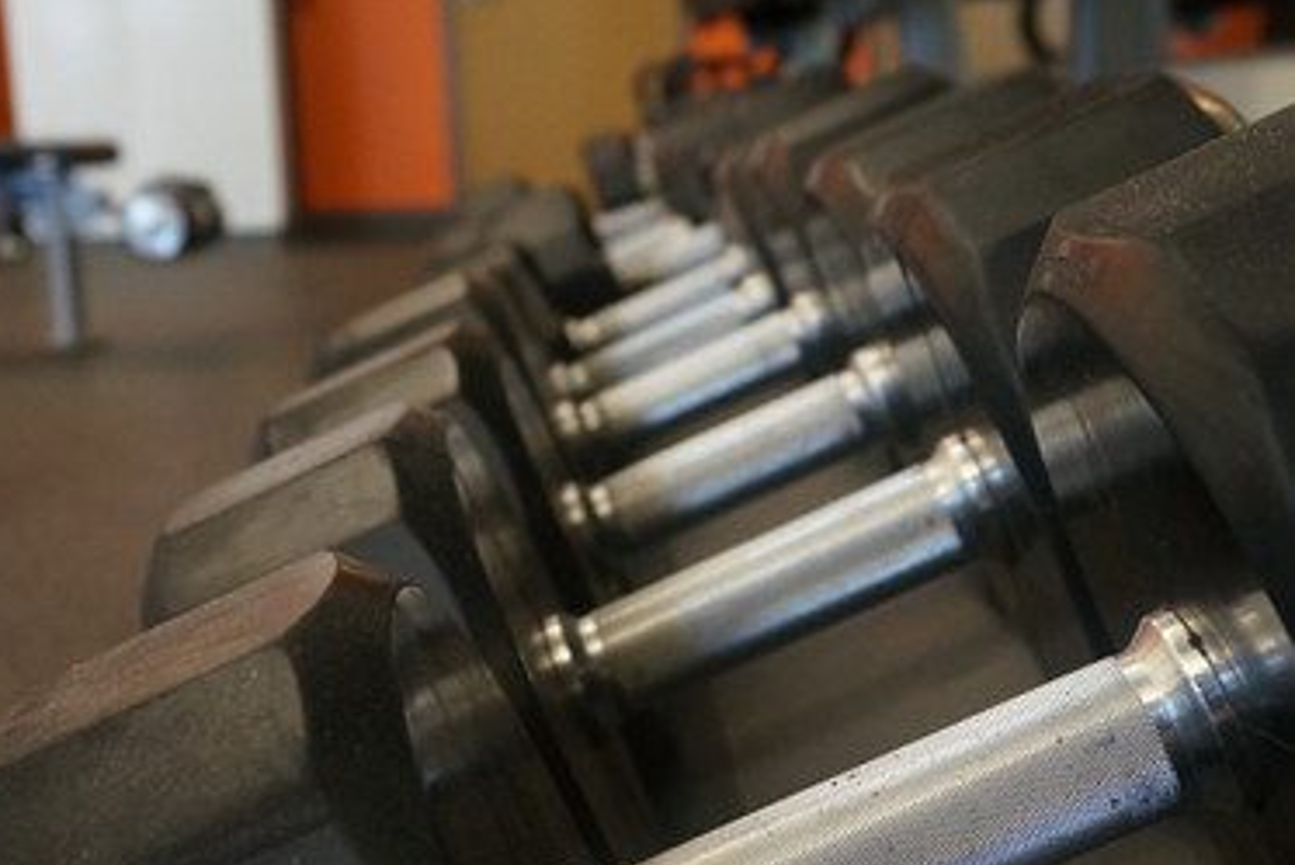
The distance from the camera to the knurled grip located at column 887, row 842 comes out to 52.5 cm.
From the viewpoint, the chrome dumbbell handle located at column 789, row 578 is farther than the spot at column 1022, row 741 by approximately 16.4 cm.
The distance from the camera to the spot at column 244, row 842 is 46.8 cm.
